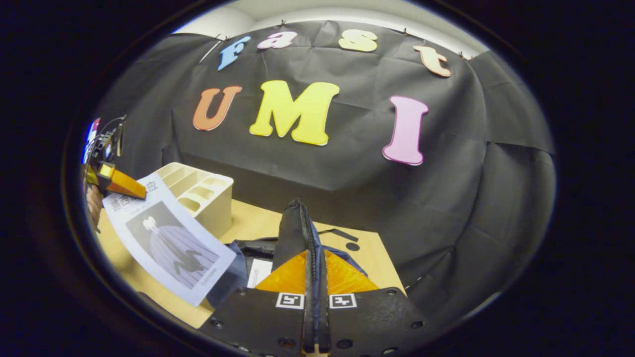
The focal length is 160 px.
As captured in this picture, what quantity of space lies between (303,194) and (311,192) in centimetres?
3.5

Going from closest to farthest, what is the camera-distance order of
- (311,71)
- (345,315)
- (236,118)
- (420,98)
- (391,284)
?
1. (345,315)
2. (391,284)
3. (420,98)
4. (311,71)
5. (236,118)

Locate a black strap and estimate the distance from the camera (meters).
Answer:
[340, 233], 0.657 meters

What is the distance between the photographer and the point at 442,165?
499 mm

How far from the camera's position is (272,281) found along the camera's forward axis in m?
0.086

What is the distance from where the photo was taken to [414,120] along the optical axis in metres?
0.460

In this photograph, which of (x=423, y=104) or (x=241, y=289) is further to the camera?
(x=423, y=104)

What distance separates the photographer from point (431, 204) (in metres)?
0.562

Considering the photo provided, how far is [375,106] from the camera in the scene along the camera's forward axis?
1.677ft

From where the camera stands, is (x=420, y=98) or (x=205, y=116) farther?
(x=205, y=116)

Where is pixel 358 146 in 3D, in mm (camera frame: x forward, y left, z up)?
(559, -163, 195)

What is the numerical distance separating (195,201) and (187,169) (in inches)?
9.80

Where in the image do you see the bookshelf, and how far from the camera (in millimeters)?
(203, 191), 435 millimeters

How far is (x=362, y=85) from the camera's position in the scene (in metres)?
0.502

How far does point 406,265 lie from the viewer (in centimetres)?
65.7

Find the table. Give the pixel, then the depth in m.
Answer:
(248, 226), 0.583 m

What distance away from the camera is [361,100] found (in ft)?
1.704

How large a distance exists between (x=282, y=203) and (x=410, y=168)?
55.4 cm

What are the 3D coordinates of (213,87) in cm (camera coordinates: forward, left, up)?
(61.6, 59.6, 71.4)

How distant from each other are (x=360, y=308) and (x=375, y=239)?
26.30 inches
